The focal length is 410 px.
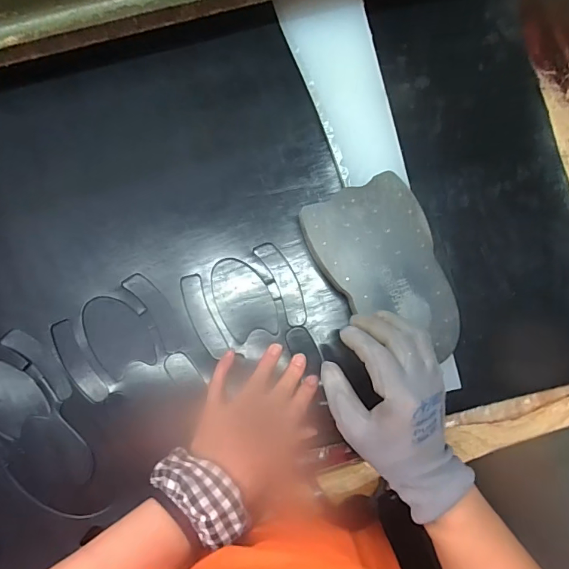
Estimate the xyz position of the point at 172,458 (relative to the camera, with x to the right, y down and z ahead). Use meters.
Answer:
(-0.098, 0.152, 0.361)

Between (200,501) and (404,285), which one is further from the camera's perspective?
(404,285)

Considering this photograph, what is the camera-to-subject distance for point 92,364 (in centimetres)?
39.6

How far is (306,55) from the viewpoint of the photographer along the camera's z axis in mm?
447

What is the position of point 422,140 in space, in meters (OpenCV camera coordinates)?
(0.159, -0.166, 0.476)

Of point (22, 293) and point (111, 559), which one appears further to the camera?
point (22, 293)

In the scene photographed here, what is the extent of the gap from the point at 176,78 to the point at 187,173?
0.335ft

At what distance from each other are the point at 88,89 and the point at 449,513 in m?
0.519

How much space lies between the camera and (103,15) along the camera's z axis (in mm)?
386

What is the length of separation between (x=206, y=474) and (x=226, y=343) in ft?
0.388

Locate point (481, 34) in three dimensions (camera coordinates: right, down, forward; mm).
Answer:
(233, -295, 488)

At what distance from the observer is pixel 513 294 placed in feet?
1.505

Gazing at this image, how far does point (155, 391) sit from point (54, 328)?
11.9cm

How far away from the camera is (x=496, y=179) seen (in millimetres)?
475

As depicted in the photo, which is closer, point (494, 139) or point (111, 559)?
point (111, 559)

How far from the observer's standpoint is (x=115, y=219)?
41.8 cm

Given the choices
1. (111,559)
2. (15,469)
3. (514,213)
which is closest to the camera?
(111,559)

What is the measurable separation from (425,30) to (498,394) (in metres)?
0.425

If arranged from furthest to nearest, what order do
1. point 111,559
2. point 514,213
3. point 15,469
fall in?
point 514,213 > point 15,469 > point 111,559

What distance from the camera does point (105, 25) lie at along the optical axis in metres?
0.392

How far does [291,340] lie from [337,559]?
7.90 inches

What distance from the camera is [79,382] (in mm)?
392

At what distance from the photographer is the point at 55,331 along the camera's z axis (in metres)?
0.405
